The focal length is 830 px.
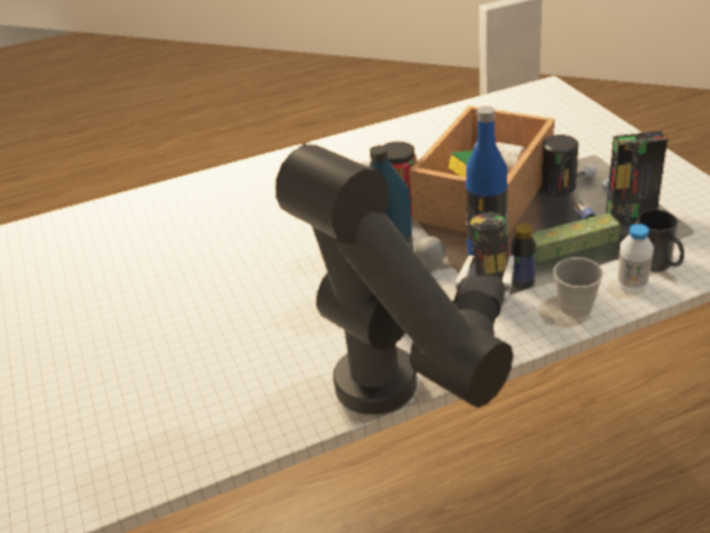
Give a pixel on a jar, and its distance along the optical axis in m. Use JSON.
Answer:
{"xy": [490, 244], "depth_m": 1.399}

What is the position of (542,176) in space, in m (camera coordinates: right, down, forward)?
(0.396, -0.190, 1.732)

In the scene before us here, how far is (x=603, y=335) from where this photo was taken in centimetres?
138.7

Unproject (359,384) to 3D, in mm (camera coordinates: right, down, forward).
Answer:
(8, 184, 1295)

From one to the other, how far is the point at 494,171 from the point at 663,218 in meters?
0.33

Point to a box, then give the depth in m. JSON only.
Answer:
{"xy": [636, 174], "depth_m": 1.562}

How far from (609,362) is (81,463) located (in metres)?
1.79

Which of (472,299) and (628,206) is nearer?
(472,299)

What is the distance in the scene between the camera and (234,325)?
1502 mm

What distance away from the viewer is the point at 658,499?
216.9 centimetres

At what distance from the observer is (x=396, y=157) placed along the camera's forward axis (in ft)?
5.38

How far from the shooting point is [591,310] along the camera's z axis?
1.43m

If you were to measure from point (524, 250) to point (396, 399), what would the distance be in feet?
1.22

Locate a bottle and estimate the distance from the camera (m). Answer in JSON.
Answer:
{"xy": [485, 174], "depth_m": 1.455}

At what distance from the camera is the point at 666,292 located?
1446 millimetres

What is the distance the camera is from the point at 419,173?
5.348ft

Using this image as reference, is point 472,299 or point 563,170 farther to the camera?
point 563,170

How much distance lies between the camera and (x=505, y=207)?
151.0 cm

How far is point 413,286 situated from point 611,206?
68.0 centimetres

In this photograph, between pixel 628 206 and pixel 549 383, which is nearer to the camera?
pixel 628 206
